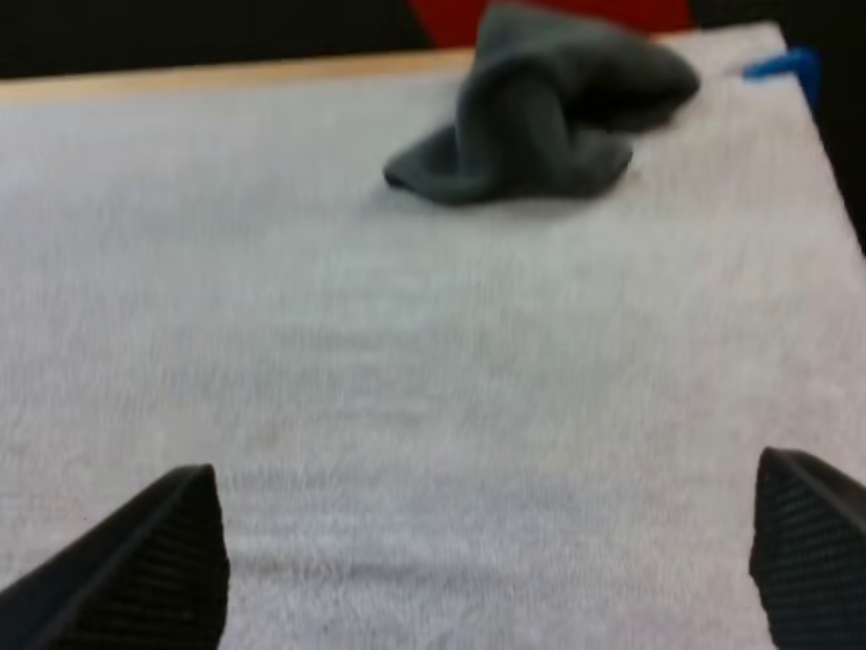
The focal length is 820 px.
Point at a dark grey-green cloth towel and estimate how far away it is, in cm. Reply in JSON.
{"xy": [558, 81], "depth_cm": 50.4}
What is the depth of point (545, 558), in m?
0.356
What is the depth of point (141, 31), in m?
0.835
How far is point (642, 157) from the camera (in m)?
0.553
